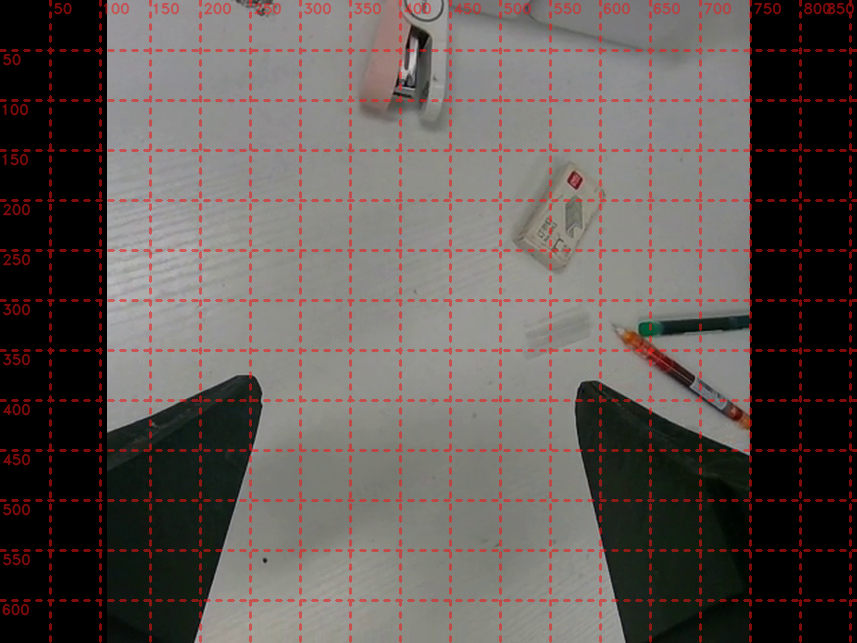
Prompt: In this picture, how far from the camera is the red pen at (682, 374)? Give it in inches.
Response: 12.7 inches.

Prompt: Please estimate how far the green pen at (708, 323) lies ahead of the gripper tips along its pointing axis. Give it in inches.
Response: 5.2 inches.

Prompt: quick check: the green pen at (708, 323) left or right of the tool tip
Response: Right.

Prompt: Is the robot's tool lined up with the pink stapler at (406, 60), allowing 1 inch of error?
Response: Yes.

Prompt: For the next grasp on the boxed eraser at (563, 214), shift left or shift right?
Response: Right.

